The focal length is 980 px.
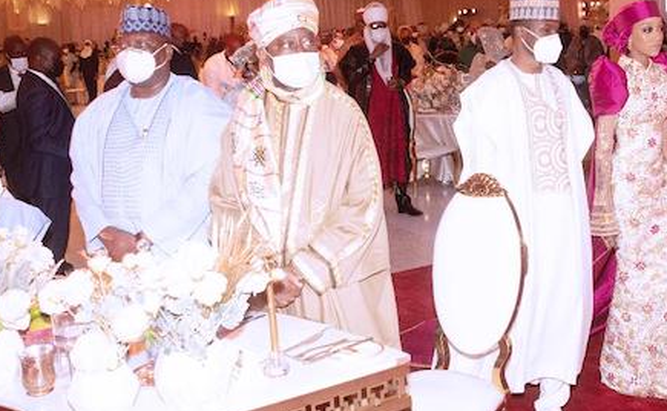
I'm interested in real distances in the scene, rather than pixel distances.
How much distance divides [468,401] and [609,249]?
1581 millimetres

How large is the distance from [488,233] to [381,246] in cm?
36

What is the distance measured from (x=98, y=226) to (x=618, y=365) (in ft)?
7.33

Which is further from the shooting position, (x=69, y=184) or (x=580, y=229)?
(x=69, y=184)

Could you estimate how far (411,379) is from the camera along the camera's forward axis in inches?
120

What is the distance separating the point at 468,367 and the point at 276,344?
182 centimetres

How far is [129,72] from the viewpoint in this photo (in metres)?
3.15

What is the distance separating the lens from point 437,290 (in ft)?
9.92

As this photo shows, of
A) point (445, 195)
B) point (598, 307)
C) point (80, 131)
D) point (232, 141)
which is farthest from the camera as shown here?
point (445, 195)

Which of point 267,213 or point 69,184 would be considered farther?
point 69,184

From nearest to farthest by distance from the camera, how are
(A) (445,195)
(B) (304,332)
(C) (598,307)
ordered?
1. (B) (304,332)
2. (C) (598,307)
3. (A) (445,195)

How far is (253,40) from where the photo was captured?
2799mm

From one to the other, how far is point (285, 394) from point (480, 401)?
108 centimetres

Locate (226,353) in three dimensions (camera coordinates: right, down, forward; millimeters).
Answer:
(-212, 292, 1937)

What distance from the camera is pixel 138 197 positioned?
320 centimetres

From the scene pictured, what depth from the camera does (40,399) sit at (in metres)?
2.03

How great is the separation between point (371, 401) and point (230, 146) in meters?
1.05

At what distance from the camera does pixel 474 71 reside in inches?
402

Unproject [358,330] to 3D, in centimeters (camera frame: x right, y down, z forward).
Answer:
(7, 35, 276)

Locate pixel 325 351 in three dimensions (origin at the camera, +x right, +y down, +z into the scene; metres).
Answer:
(-0.02, 0.33, 2.20)

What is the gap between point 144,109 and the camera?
3249 mm

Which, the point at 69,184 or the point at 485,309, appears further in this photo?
the point at 69,184

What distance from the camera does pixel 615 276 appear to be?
423 cm
